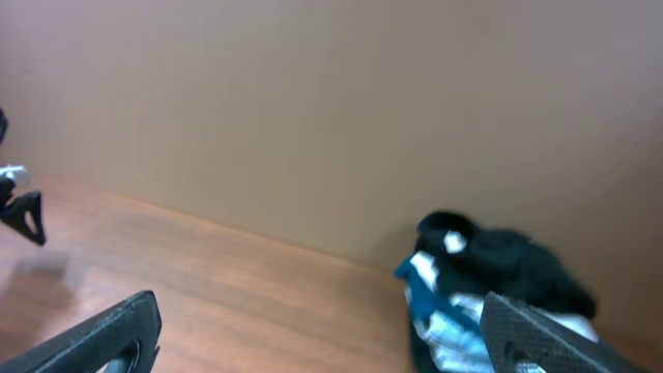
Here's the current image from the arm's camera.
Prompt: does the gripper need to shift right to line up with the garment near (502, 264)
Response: Yes

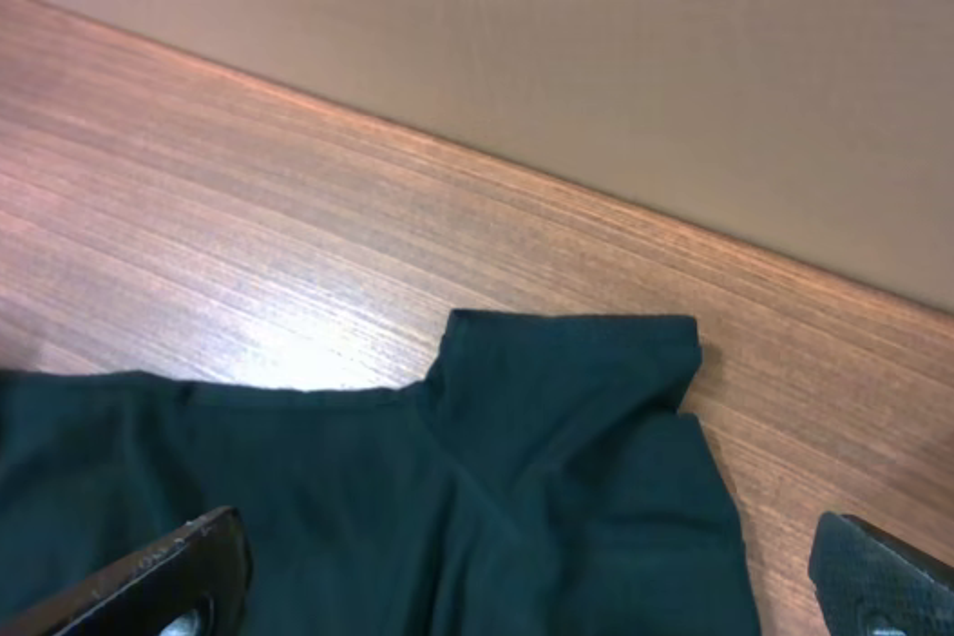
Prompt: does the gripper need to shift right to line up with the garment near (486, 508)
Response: No

